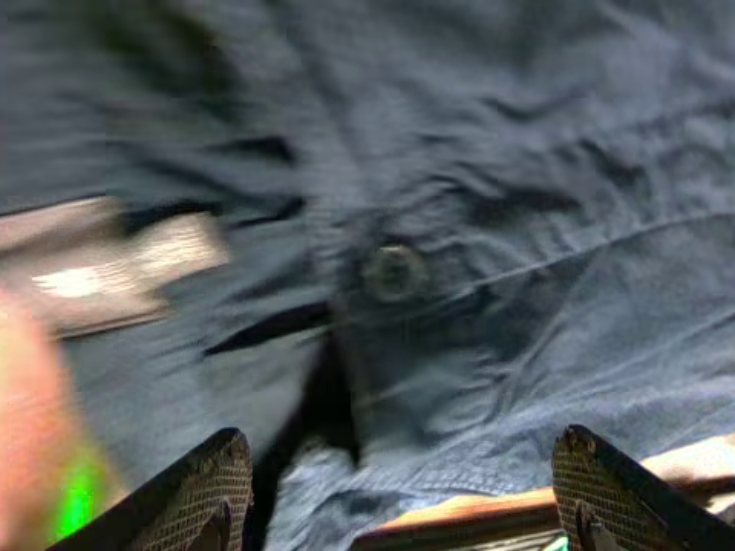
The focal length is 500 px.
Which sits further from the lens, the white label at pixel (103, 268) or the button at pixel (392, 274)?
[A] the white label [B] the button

B

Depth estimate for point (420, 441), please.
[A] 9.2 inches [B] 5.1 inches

A

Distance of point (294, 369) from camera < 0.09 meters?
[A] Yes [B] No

B

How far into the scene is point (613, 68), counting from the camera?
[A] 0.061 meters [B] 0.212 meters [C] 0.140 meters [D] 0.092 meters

C

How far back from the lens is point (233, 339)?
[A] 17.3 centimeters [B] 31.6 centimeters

A

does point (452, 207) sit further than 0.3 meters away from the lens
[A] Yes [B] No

B

